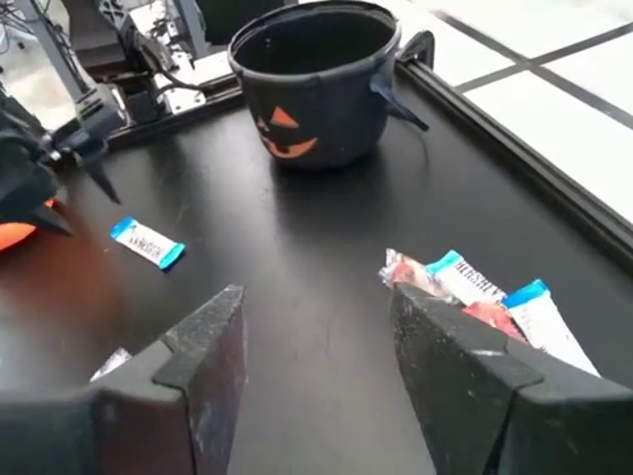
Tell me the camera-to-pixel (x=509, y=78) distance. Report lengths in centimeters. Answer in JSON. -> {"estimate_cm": 200.8}
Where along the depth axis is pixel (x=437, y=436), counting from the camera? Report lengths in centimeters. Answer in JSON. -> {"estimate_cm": 8.5}
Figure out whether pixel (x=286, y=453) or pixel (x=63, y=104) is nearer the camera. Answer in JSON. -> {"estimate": "pixel (x=286, y=453)"}
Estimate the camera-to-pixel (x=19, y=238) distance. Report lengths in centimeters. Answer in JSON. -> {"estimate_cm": 46.8}
